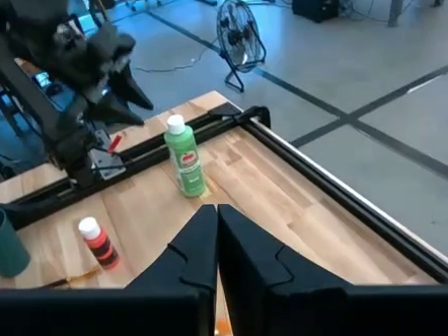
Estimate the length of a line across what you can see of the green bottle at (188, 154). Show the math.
True size ≈ 4.9 cm
Edges: (170, 160), (198, 151)
Apparent size = sqrt((198 - 170)^2 + (160 - 151)^2) = 29 px
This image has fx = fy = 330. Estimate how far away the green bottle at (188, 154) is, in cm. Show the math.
Depth = focal length * true size / apparent size = 330 * 4.9 / 29 = 55.8 cm
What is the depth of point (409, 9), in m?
3.09
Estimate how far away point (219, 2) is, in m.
4.43
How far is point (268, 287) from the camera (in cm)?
6.1
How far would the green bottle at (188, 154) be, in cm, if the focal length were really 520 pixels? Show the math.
Depth = focal length * true size / apparent size = 520 * 4.9 / 29 = 87.9 cm
